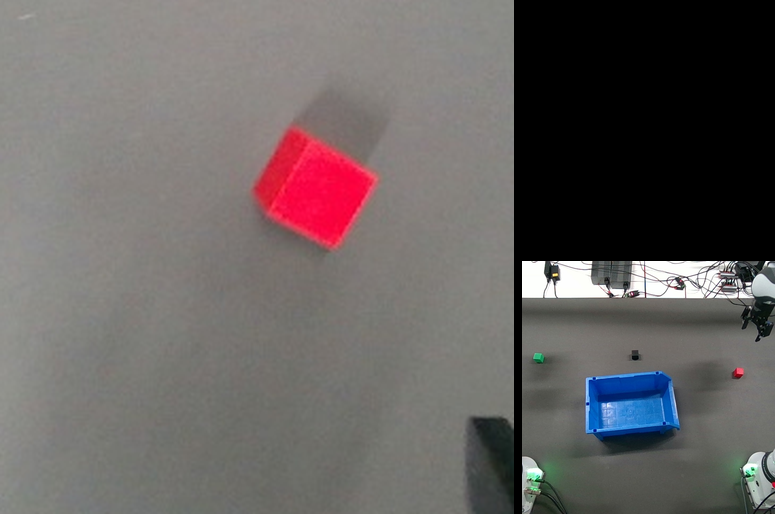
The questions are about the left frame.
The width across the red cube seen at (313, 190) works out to five centimetres.
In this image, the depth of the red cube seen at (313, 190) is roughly thirty-four centimetres.
